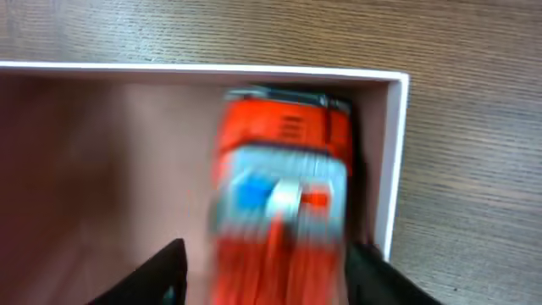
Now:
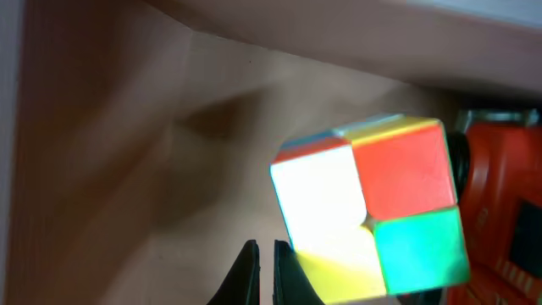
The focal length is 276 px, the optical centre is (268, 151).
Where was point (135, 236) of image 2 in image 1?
[59, 230]
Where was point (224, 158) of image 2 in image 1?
[119, 164]
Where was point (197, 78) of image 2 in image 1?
[85, 113]
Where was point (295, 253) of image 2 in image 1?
moved
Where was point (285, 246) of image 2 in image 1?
on the gripper
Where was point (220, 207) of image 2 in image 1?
[126, 200]
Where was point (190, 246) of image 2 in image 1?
[114, 234]
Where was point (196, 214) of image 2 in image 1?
[111, 209]
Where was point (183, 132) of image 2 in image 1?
[86, 153]
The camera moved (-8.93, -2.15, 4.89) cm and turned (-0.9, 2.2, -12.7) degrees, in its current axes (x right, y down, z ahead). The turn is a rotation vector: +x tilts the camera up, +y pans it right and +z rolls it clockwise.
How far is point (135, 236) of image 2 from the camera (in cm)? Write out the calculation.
Match in image 1: (59, 230)
Lens distortion: small
With the camera's turn undone = (59, 230) rotated by (0.9, -2.2, 12.7) degrees = (30, 177)
Disparity in x = 30 − 135 = -105 px
Pixels from centre = 30 − 268 = -238 px
Depth = (focal length × move right − pixels from centre × move ahead) / disparity = (276 × (-8.93) − (-238) × 4.89) / (-105) = (-2464.68 − (-1163.82)) / (-105) = -1300.86 / (-105) = 12.4 cm
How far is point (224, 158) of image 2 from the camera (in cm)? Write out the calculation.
Match in image 1: (119, 164)
Lens distortion: small
With the camera's turn undone = (119, 164) rotated by (0.9, -2.2, 12.7) degrees = (106, 125)
Disparity in x = 106 − 224 = -118 px
Pixels from centre = 106 − 268 = -162 px
Depth = (focal length × move right − pixels from centre × move ahead) / disparity = (276 × (-8.93) − (-162) × 4.89) / (-118) = (-2464.68 − (-792.18)) / (-118) = -1672.5 / (-118) = 14.2 cm
